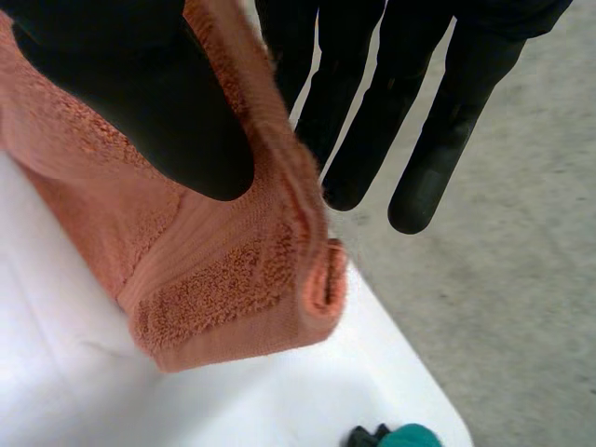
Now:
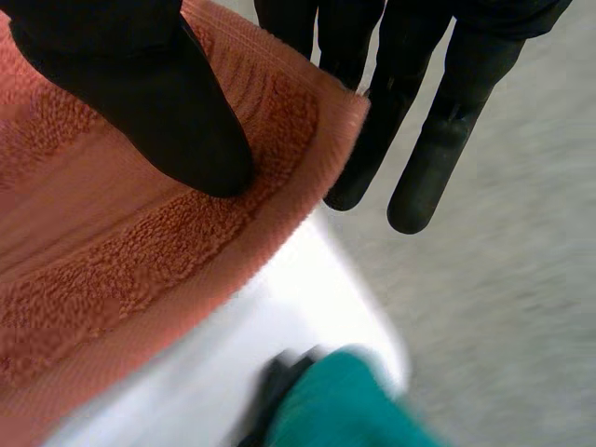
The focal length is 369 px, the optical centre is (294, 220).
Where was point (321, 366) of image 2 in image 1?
[397, 435]
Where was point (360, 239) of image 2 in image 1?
[421, 323]
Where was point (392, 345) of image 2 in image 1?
[457, 423]
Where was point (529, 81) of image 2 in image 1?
[556, 193]
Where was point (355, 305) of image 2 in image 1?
[419, 384]
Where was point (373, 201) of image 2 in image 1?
[430, 290]
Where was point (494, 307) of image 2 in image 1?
[553, 391]
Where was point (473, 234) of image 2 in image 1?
[523, 321]
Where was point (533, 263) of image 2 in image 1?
[584, 349]
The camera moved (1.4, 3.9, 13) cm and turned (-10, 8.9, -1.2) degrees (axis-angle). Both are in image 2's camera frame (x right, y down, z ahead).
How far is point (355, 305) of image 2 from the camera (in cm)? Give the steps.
In image 1: (419, 384)
Lens distortion: small
With the camera's turn undone = (419, 384) rotated by (10, -8.9, 1.2) degrees = (350, 309)
Parallax in x = 350 - 355 = -5 px, too small to triangulate
Estimated depth ≈ 56.4 cm
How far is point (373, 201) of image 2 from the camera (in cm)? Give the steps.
In image 1: (430, 290)
Lens distortion: small
With the camera's turn undone = (430, 290) rotated by (10, -8.9, 1.2) degrees = (365, 225)
Parallax in y = 225 - 201 = 24 px
Pixels from centre = 225 - 220 = 5 px
Depth = (focal length * move down - pixels from centre * move ahead) / parallax = (369 * 3.9 - 5 * 13) / 24 = (1439.1 - 65) / 24 = 1374.1 / 24 = 57.3 cm
